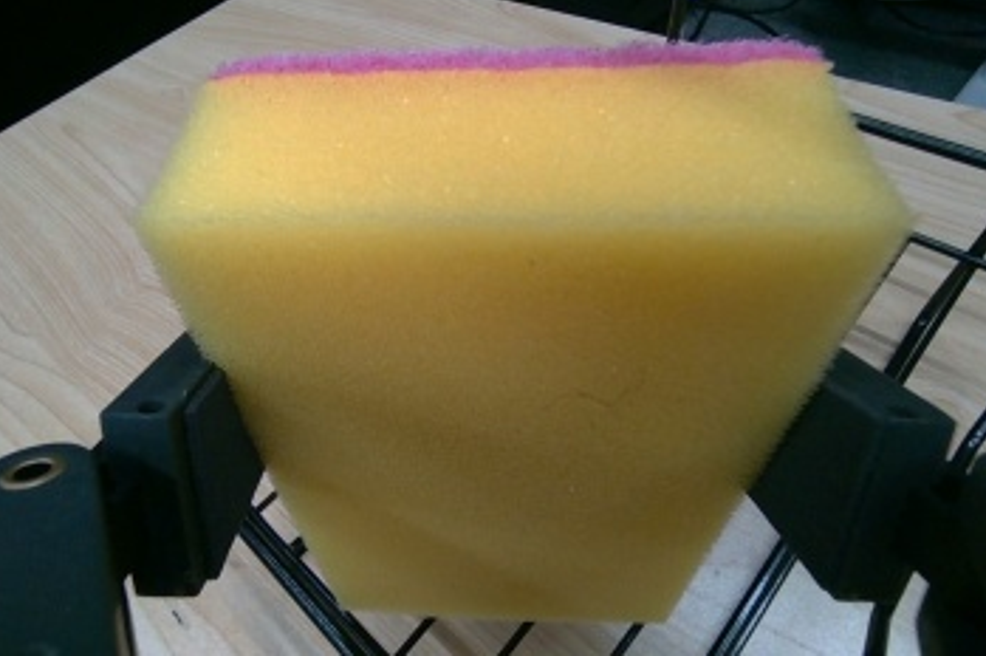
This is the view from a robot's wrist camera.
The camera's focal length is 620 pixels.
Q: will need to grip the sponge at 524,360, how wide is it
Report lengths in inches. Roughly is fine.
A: 2
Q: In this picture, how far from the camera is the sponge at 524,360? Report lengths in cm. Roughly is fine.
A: 6
